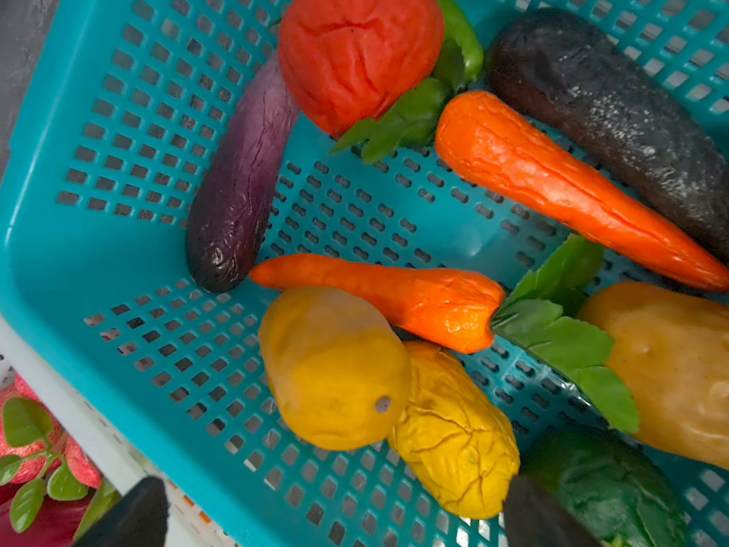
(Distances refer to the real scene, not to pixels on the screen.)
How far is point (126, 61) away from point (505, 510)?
209mm

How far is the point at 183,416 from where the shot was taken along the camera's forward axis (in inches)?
6.19

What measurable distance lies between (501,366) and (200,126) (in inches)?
7.89

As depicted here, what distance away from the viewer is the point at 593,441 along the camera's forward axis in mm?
182

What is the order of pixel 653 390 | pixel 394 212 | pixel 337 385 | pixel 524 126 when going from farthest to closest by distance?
pixel 394 212
pixel 524 126
pixel 653 390
pixel 337 385

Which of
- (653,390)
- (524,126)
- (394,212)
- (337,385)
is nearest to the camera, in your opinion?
(337,385)

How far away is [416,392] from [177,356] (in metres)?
0.111

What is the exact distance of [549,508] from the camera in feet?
0.272

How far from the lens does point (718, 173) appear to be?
17.3 cm

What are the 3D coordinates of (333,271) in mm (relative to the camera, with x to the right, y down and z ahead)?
(-17, -1, 210)

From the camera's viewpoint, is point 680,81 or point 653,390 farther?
point 680,81

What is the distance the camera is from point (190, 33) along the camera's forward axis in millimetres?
176

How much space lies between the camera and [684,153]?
0.562 feet

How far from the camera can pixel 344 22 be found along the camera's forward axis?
0.156 m

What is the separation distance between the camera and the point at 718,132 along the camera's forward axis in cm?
18.9

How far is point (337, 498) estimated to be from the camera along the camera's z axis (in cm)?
16.6

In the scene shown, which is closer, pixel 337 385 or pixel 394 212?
pixel 337 385

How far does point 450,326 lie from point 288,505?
0.323 ft

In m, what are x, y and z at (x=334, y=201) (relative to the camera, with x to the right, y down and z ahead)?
(-0.018, -0.039, 0.231)

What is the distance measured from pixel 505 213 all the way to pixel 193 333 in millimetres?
171

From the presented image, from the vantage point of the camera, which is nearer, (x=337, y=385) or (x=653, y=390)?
(x=337, y=385)

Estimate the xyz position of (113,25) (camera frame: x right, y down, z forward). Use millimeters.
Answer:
(-100, -93, 150)

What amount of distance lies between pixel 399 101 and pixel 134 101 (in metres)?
0.121
